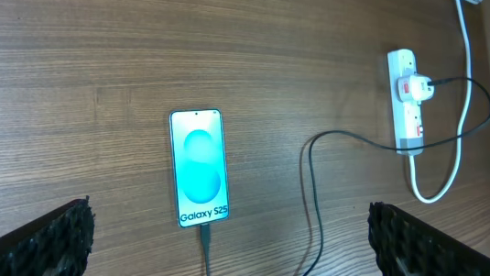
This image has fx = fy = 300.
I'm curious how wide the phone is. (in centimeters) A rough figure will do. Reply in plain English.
Best guess: 7 centimetres.
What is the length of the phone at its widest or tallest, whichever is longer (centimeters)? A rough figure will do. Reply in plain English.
around 14 centimetres
